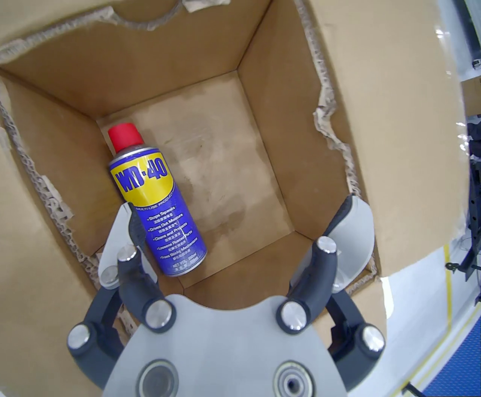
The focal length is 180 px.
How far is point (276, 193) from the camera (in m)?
0.314
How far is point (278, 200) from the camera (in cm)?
31.7
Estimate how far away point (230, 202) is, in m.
0.296
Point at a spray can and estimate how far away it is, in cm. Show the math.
Pixel: (157, 203)
Endpoints: (116, 125), (191, 270)
Span in the image = sqrt((191 - 116)**2 + (270 - 125)**2) = 163 px
True span ~ 19.7 cm
Depth = focal length * true span / span in the image = 180 * 19.7 / 163 = 21.8 cm
